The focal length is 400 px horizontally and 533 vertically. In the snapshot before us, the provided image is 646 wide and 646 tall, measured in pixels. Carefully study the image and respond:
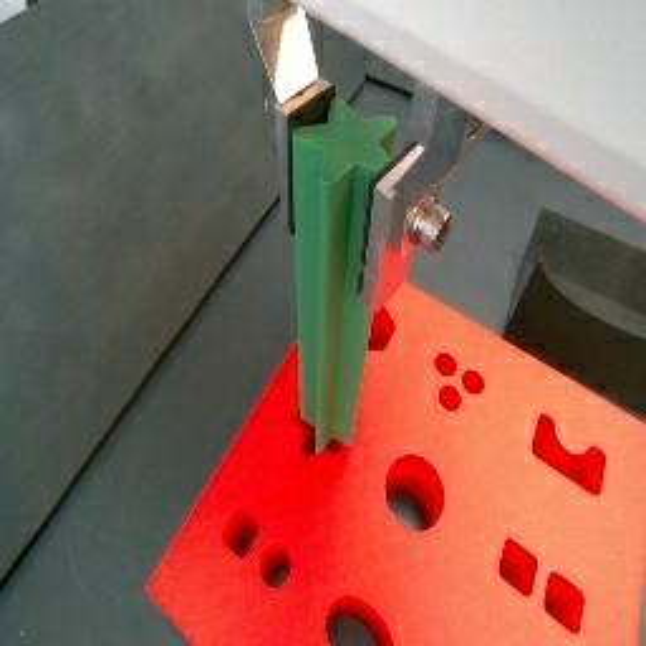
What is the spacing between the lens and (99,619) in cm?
25.0

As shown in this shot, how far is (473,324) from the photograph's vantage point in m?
0.288

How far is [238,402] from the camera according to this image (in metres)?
0.319

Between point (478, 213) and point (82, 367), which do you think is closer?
point (82, 367)

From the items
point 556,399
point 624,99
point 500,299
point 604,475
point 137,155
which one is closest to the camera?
point 624,99

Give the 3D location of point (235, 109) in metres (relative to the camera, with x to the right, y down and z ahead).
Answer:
(-0.078, -0.160, 0.388)

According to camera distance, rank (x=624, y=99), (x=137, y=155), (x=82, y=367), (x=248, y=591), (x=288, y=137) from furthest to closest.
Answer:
(x=137, y=155) > (x=82, y=367) > (x=248, y=591) > (x=288, y=137) > (x=624, y=99)

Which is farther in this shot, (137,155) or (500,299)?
(500,299)

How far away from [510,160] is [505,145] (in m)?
0.022

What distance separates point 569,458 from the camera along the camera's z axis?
0.810ft

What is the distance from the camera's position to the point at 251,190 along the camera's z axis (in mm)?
394

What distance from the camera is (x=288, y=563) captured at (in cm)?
24.2

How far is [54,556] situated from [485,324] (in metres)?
0.360

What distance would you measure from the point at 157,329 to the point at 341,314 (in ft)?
0.730

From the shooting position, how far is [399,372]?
0.271 m

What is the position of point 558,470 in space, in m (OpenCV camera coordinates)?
(0.160, 0.071, 0.257)

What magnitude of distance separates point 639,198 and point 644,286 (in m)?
0.361

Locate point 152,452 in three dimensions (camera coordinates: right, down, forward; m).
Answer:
(-0.124, 0.073, 0.301)

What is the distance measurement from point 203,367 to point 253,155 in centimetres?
17.1

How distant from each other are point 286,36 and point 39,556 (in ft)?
0.978

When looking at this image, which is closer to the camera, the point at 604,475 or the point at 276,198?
the point at 604,475

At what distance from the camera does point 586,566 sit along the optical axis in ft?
0.704

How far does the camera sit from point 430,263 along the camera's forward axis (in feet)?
1.253
